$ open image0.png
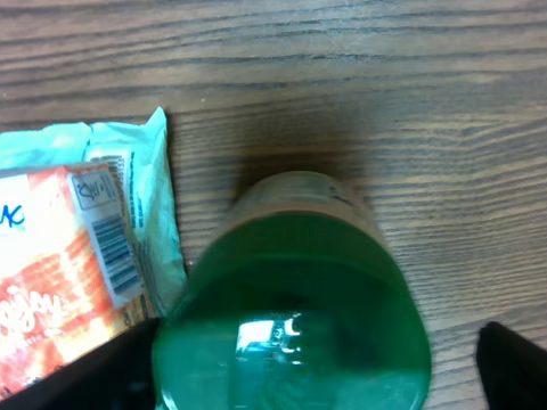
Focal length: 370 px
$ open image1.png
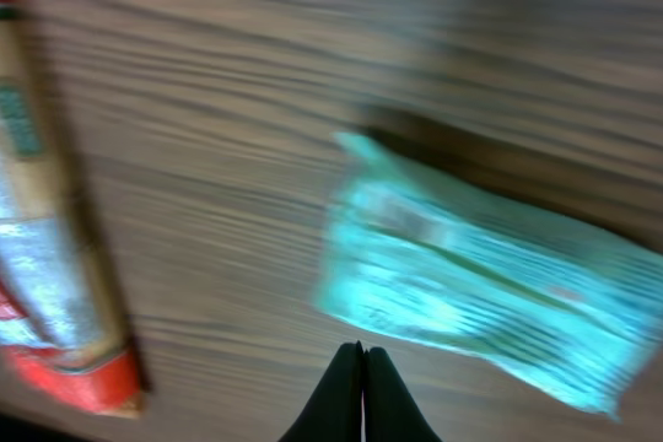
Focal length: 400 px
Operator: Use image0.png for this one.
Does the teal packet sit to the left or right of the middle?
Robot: left
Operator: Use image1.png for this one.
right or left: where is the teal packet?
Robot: right
